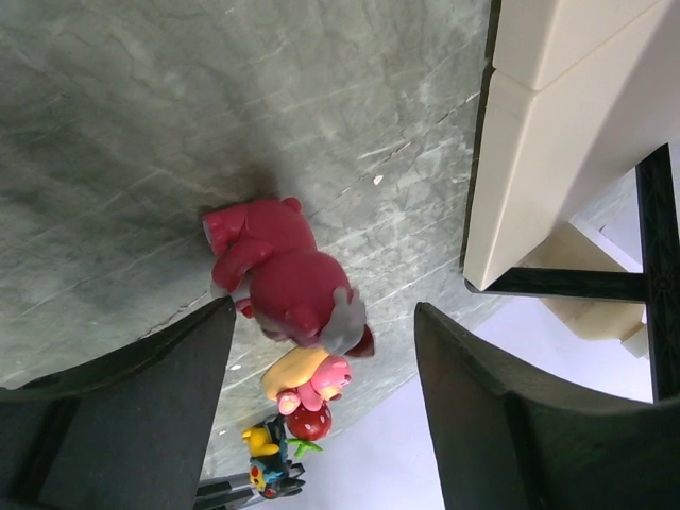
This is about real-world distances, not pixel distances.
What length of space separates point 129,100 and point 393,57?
86mm

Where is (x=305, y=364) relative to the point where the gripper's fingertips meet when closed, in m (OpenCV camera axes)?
(-0.016, 0.054, 0.129)

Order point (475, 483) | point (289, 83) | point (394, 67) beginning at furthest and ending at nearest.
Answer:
1. point (394, 67)
2. point (289, 83)
3. point (475, 483)

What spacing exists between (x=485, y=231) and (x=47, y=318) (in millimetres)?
240

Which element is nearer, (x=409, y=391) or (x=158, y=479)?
(x=158, y=479)

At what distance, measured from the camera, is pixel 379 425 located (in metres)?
0.738

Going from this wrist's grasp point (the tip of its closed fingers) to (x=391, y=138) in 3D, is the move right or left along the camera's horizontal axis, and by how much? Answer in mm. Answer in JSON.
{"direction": "right", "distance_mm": 28}

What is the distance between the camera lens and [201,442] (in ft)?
0.383

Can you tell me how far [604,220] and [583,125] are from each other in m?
0.568

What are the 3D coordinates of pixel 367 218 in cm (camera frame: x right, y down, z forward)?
(1.5, -2.0, 21.2)

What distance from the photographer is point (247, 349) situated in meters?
0.241

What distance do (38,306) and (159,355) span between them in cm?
6.8

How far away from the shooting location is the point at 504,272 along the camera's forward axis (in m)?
0.361

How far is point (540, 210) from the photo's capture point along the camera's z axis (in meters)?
0.290

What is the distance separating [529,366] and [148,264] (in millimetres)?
123

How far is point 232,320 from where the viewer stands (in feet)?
0.490

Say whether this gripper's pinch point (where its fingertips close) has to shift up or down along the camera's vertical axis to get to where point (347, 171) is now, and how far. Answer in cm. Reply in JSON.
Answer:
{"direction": "up", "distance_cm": 5.3}

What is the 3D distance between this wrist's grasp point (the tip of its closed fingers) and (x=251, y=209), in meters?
0.042

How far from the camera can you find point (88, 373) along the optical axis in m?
0.080

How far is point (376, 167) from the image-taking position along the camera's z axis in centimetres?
18.2

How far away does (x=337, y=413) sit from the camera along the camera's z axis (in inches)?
21.62

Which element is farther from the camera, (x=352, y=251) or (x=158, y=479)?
(x=352, y=251)

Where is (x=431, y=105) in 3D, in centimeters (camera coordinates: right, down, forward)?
(3.9, -6.4, 17.4)

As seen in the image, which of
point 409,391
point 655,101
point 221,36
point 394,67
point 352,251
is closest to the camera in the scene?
point 221,36

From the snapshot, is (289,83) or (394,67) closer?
(289,83)

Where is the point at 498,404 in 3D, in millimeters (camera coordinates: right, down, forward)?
(27, 24, 69)

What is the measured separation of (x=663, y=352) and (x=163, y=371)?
380 millimetres
